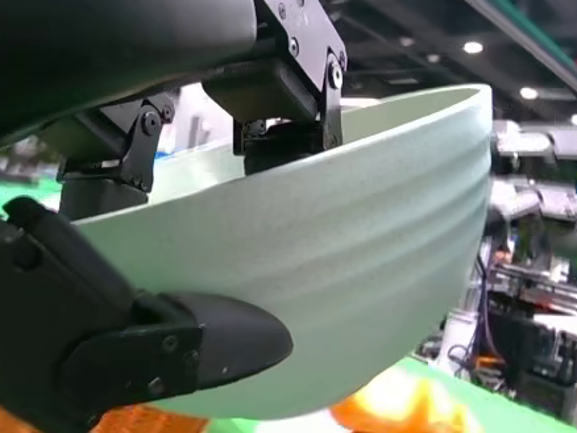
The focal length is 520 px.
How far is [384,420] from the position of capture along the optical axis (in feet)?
1.288

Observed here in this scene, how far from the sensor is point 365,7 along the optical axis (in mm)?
4579

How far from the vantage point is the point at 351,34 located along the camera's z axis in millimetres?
5088

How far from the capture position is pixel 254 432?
426 millimetres

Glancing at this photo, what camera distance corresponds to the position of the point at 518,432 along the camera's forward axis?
23.99 inches

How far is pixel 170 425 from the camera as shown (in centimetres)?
37.5

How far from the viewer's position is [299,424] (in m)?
0.467
